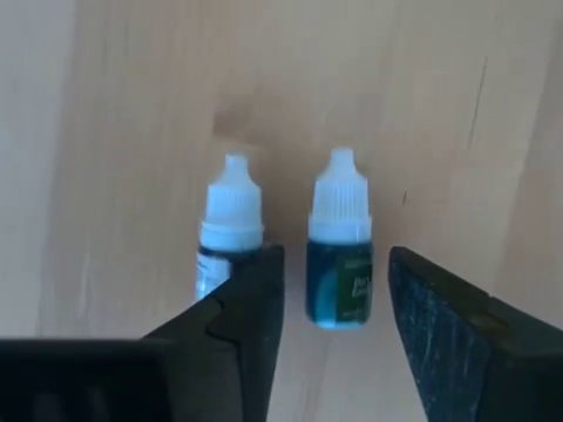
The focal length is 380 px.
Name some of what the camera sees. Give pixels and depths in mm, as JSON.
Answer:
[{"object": "green-labelled dropper bottle", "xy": [338, 258], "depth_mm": 100}, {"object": "wooden table", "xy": [511, 117], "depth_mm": 111}]

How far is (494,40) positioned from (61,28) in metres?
0.130

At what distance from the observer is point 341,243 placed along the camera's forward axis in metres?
0.099

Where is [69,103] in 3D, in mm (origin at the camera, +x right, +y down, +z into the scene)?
(-65, -33, 120)

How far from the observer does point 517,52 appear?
10.9 centimetres

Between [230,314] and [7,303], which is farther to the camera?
[7,303]

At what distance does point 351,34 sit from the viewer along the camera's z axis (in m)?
0.112

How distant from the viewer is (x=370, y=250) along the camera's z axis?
103 millimetres

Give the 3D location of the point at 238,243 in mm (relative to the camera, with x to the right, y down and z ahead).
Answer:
(-11, 9, 103)

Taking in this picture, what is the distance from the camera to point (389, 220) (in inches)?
4.57

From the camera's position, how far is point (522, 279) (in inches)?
4.53

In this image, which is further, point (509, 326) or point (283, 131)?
point (283, 131)

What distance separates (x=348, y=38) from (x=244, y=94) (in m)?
0.035

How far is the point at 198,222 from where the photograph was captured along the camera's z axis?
0.120 m

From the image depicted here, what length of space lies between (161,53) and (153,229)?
2.11 inches

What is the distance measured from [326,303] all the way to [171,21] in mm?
94

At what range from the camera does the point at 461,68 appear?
0.111 meters
